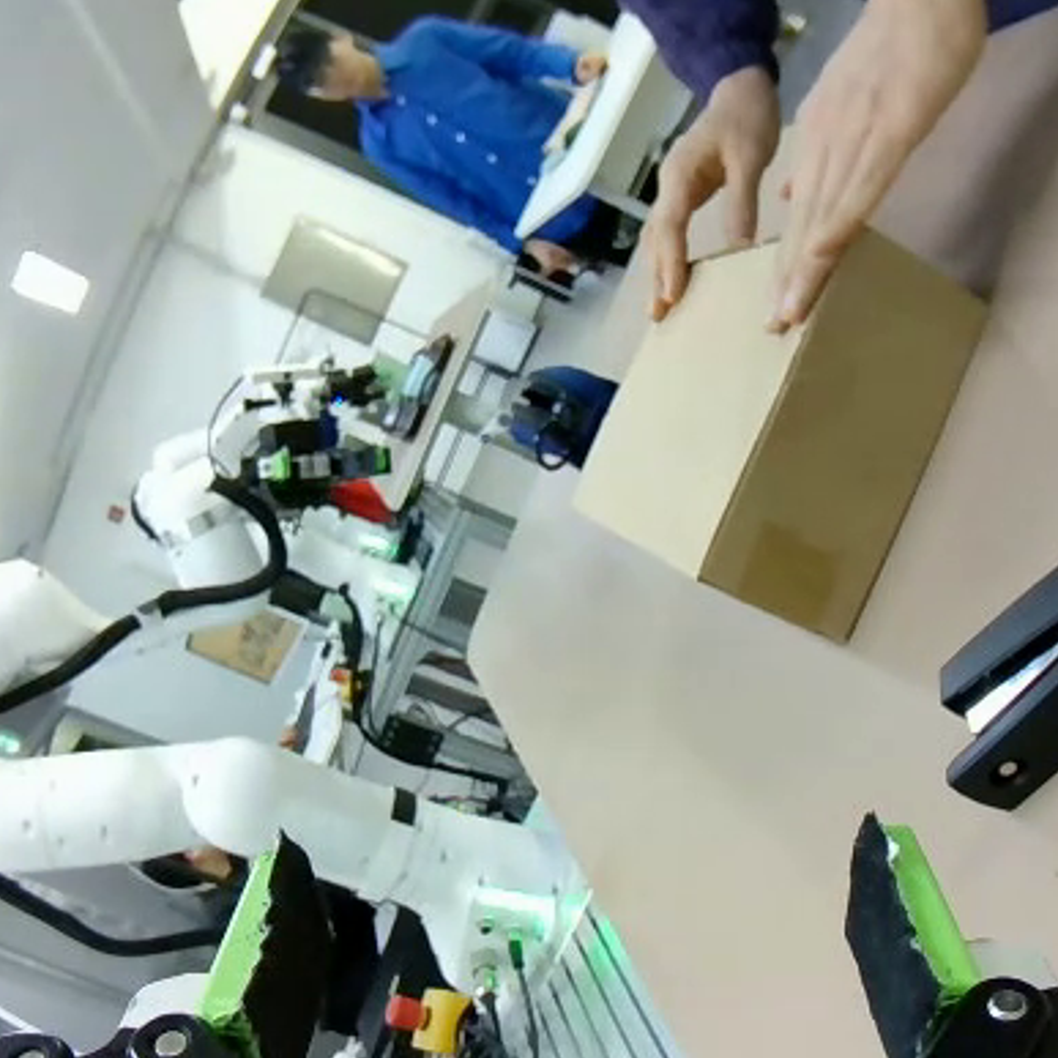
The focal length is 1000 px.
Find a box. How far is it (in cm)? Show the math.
Location: (785, 430)
Opposite edges: (702, 581), (864, 234)
Apparent size = √((864 − 702)² + (581 − 234)²) = 383 px
Physical size ≈ 17.7 cm
Depth = focal length × physical size / apparent size = 1000 × 17.7 / 383 = 46.2 cm
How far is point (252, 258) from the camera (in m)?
5.903
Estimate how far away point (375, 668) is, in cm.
242.0
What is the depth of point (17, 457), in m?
4.679
